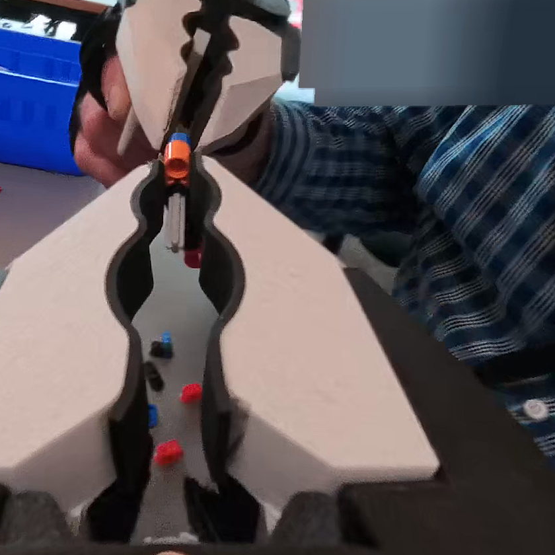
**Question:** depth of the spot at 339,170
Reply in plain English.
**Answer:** The depth of the spot at 339,170 is 399 mm.

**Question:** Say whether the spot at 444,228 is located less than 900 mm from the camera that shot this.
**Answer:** Yep

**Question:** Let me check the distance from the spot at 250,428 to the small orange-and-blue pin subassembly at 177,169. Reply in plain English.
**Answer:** The straight-line distance between the spot at 250,428 and the small orange-and-blue pin subassembly at 177,169 is 83 mm.

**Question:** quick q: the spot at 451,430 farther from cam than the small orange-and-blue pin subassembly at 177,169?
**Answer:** Nope

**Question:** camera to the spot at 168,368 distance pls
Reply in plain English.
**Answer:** The depth at the spot at 168,368 is 353 mm.

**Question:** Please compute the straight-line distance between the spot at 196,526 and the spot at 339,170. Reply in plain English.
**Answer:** Taking depth into account, the spot at 196,526 and the spot at 339,170 are 253 mm apart.

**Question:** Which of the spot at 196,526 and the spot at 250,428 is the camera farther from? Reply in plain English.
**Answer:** Of the spot at 196,526 and the spot at 250,428, the one with the larger depth is the spot at 196,526.

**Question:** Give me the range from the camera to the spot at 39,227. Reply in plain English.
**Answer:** The distance between the lens and the spot at 39,227 is 441 mm.

